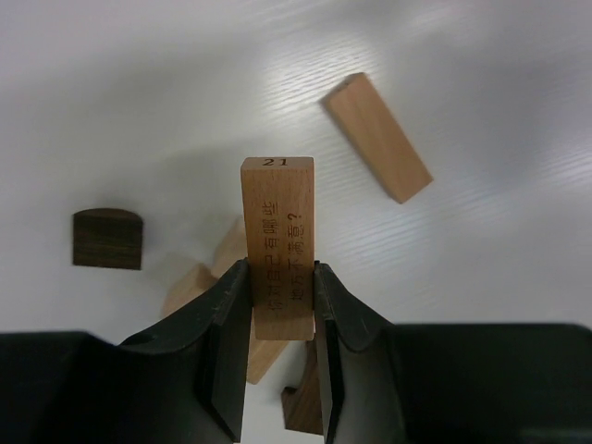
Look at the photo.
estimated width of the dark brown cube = 3.4 cm
